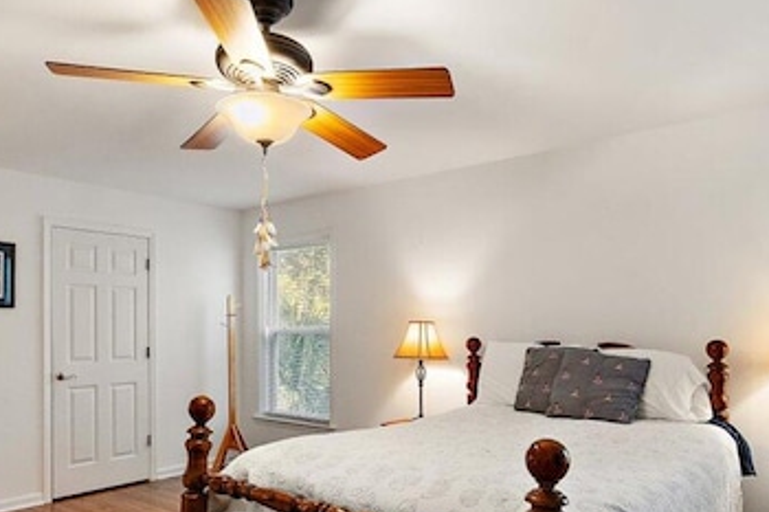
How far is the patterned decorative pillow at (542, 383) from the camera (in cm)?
328.9
